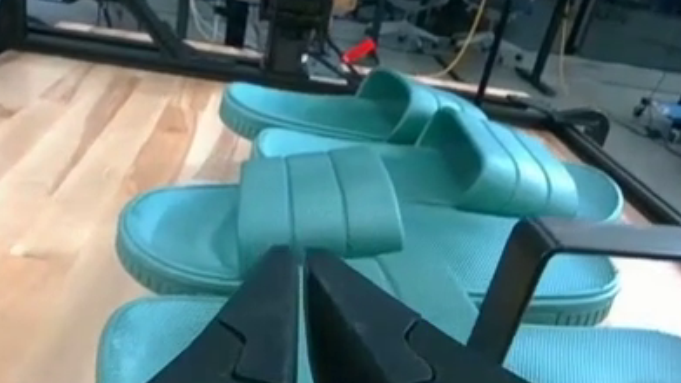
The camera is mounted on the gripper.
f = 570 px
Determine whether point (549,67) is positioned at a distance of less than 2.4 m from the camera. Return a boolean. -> false
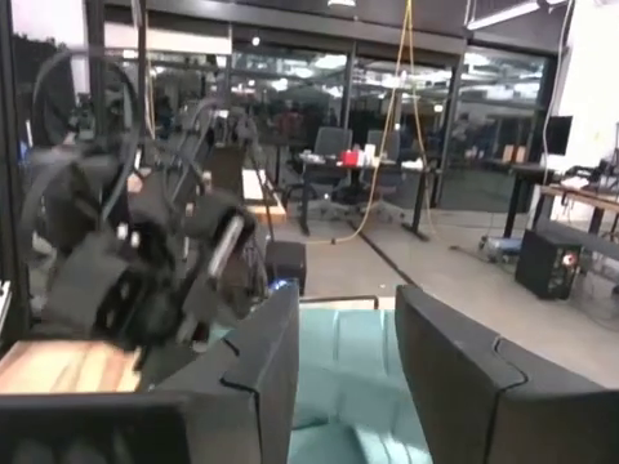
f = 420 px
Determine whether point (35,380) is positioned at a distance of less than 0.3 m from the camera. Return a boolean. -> false
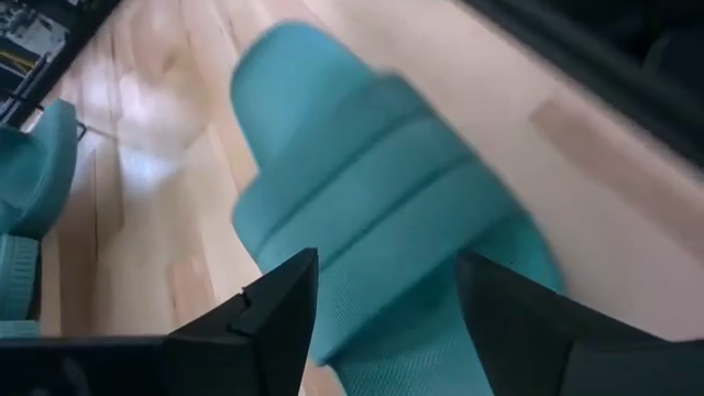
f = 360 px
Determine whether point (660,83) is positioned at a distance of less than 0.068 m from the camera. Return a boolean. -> false
